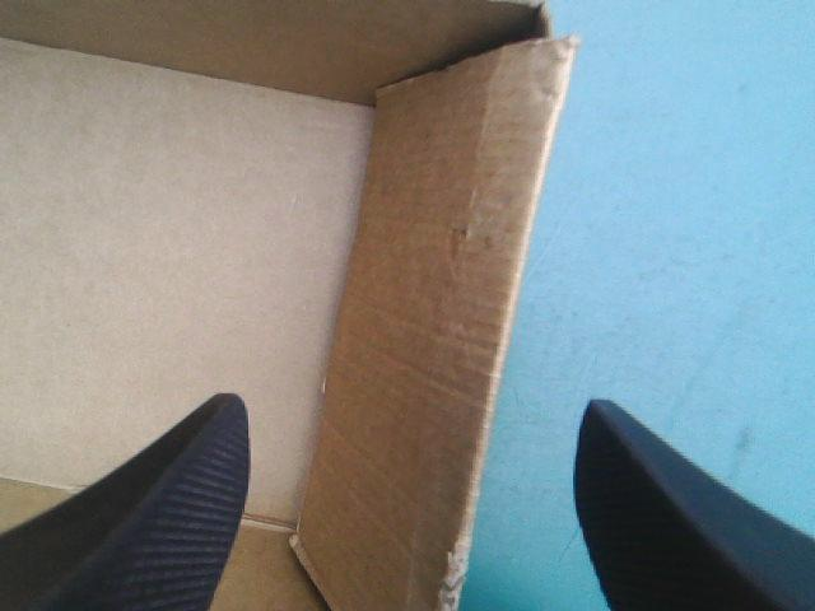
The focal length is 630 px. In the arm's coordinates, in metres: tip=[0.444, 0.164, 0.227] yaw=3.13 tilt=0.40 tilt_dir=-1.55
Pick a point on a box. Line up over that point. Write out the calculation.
Box: at (270, 203)
Spot straight below the gripper: (412, 399)
Error right in the picture ≈ -0.058 m
Error up in the picture ≈ 0.064 m
Picture right, in the arm's axes = (cos(yaw), sin(yaw)) = (cos(3.13), sin(3.13)) = (-1.000, 0.012)
Picture up, in the arm's axes = (-sin(yaw), cos(yaw)) = (-0.012, -1.000)
Move = error right × picture right + error up × picture up = -0.058 × (-1.000, 0.012) + 0.064 × (-0.012, -1.000) = (0.057, -0.065) m
Goal = tip + move = (0.444, 0.164) + (0.057, -0.065) = (0.501, 0.099) m
Length of the move = √(0.057² + (-0.065)²) = 0.086 m
Lined up to begin with (within 0.02 m)? 0.086 ≥ 0.02, so no
